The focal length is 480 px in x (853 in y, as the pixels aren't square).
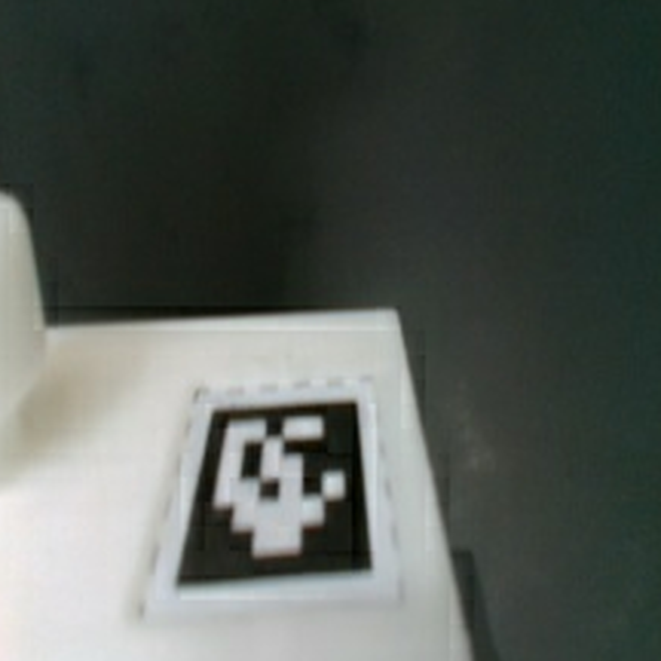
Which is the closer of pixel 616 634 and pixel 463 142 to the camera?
pixel 463 142

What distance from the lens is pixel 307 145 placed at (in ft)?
0.423

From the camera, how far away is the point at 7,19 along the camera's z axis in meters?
0.117

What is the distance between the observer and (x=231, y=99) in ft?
0.410

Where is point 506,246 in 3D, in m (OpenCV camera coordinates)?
(0.051, -0.014, 0.139)

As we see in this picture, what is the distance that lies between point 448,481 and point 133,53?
4.50 inches

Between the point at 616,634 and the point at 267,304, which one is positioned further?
the point at 616,634

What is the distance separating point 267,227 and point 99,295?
0.047 m

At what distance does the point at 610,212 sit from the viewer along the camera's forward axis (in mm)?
139

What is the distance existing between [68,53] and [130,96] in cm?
1.5

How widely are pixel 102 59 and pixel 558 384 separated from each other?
0.456ft

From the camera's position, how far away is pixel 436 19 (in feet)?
0.408

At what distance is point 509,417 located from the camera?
15.1 centimetres

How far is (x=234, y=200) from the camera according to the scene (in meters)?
0.131

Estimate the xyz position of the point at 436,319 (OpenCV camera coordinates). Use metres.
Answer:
(0.031, -0.002, 0.143)

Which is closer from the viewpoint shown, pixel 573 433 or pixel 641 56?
pixel 641 56

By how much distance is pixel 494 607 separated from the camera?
0.548 feet

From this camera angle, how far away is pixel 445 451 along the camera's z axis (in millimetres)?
152

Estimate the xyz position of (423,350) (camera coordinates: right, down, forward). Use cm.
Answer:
(2.8, 0.3, 14.4)

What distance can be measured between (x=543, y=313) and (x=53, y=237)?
13.9 centimetres

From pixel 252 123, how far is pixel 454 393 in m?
0.075
